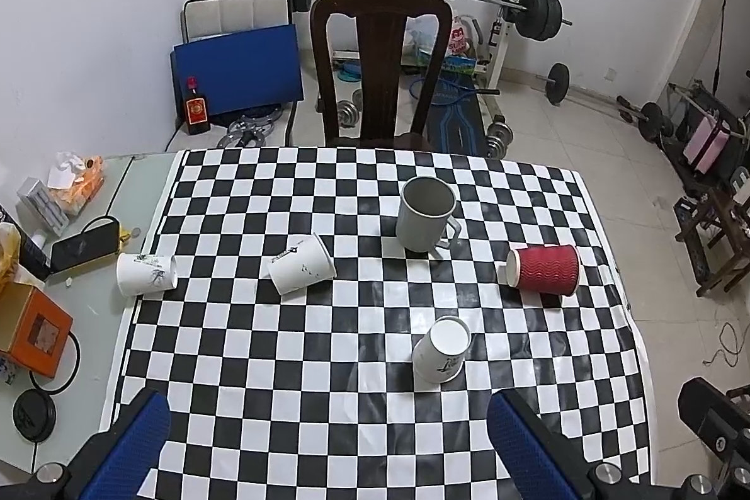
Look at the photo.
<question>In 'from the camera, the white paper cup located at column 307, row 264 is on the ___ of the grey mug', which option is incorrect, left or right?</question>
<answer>right</answer>
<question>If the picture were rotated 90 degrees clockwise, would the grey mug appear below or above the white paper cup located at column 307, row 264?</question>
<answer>below</answer>
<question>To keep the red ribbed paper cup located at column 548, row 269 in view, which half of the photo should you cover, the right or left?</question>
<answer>left</answer>
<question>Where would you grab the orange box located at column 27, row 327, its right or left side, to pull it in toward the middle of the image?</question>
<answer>right</answer>
